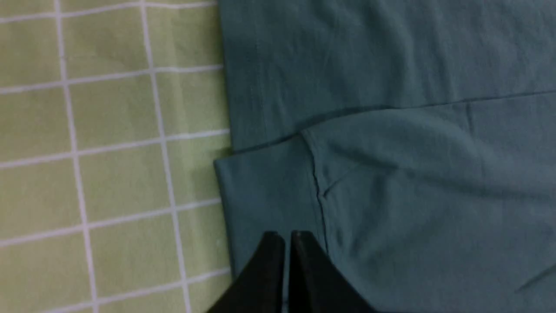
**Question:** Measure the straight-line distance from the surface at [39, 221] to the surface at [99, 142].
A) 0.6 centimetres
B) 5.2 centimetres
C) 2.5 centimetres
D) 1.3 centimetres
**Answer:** B

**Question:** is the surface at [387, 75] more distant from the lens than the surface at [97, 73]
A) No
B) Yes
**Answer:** B

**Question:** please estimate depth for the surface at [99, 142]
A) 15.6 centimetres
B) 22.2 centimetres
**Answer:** B

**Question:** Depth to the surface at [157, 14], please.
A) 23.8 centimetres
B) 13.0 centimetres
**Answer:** A

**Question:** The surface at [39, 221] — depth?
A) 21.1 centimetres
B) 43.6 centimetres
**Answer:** A

